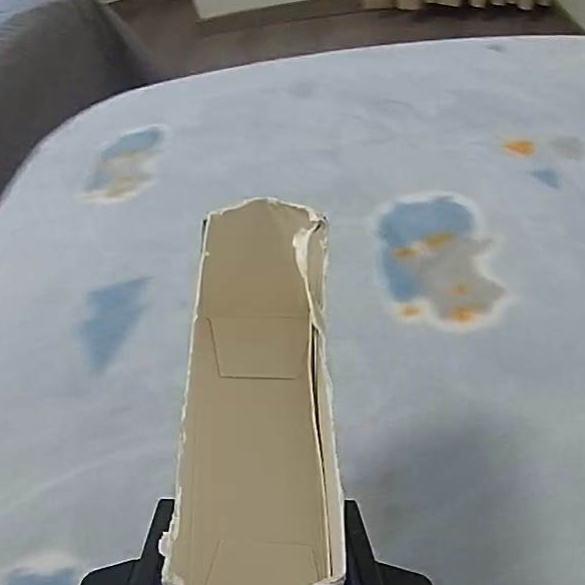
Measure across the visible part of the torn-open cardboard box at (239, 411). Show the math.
Actual span ≈ 2.7 cm
Edge pixels: (182, 405), (332, 421)
Apparent span = √((332 − 182)² + (421 − 405)²) = 151 px
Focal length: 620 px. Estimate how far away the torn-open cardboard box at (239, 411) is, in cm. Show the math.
Depth = focal length × actual span ÷ apparent span = 620 × 2.7 ÷ 151 = 11.1 cm
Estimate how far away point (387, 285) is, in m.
0.249
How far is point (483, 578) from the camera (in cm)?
16.7
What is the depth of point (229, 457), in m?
0.107
